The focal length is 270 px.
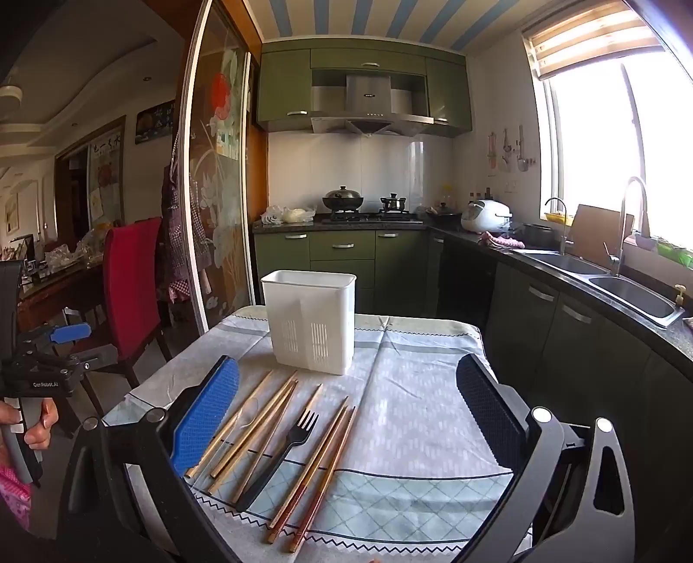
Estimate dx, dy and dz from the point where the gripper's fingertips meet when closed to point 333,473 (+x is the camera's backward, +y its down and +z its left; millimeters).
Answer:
(-117, 174, 14)

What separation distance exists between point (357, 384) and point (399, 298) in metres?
1.69

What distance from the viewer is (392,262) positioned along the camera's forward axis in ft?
6.34

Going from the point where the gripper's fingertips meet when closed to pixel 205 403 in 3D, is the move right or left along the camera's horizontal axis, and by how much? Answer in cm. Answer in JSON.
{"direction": "left", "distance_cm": 5.0}

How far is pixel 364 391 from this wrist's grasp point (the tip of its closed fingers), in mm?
285

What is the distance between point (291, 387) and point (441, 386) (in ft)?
0.78

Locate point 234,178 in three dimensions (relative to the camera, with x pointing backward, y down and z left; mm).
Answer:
(-1462, -665, 683)

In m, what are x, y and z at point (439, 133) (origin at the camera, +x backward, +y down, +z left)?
(-2.018, -1.380, -0.862)

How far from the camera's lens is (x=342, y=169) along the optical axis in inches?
86.64

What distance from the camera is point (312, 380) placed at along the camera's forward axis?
41.3 cm

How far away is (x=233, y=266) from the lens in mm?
1504

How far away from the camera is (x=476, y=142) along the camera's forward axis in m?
1.81

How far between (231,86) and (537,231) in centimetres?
195.7

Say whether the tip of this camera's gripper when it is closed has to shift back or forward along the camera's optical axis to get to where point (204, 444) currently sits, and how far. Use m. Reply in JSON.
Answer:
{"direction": "back", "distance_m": 0.057}

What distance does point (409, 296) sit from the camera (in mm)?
2043

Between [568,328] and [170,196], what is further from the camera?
[170,196]

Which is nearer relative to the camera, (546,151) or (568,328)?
(568,328)

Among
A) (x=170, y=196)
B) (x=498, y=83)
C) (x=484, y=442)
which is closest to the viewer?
(x=484, y=442)

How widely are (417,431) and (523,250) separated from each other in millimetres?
1088

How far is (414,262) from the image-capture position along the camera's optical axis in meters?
1.94

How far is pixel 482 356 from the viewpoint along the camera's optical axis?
1.472 feet

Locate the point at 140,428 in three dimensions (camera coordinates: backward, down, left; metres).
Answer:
(-0.056, 0.044, 0.063)

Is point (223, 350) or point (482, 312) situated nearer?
point (223, 350)

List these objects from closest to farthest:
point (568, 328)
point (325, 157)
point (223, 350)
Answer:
point (223, 350)
point (568, 328)
point (325, 157)

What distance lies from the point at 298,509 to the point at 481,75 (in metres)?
2.63

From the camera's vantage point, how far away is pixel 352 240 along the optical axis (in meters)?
1.87

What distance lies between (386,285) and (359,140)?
130.4cm
